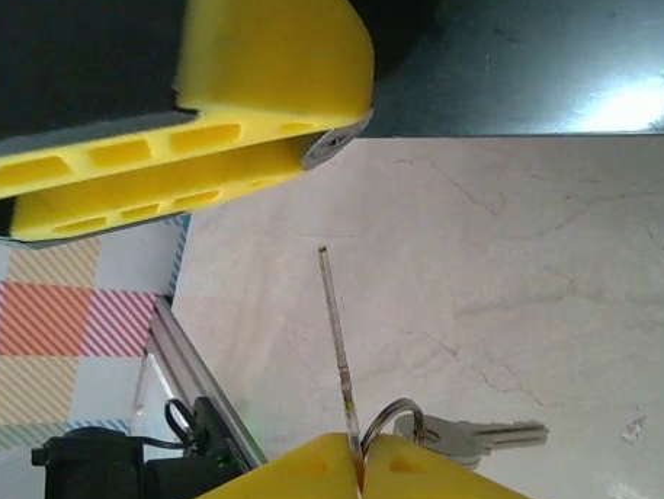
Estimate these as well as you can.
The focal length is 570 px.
> Which is further into the scene, the point at (x=69, y=477) or the point at (x=74, y=198)?
A) the point at (x=69, y=477) B) the point at (x=74, y=198)
A) the point at (x=69, y=477)
> Quick one: the point at (x=268, y=77) nearer the lens than the point at (x=38, y=351)?
A) Yes B) No
A) Yes
> Between the point at (x=488, y=483) and the point at (x=38, y=351), what's the distance?
A) 69.1 centimeters B) 220.4 centimeters C) 123.4 centimeters D) 38.7 centimeters
A) 69.1 centimeters
> Could you estimate how far the point at (x=202, y=266) is from the camera?
A) 57.9 centimeters B) 25.5 centimeters C) 87.4 centimeters D) 38.4 centimeters
A) 57.9 centimeters
> what is distance of the point at (x=320, y=125) to the camera
A) 13.5 centimeters B) 20.9 centimeters C) 8.7 centimeters D) 5.6 centimeters
C) 8.7 centimeters
> Report the point-to-point distance between the point at (x=69, y=477) and the point at (x=320, y=125).
A) 59.2 centimeters B) 35.5 centimeters
B) 35.5 centimeters
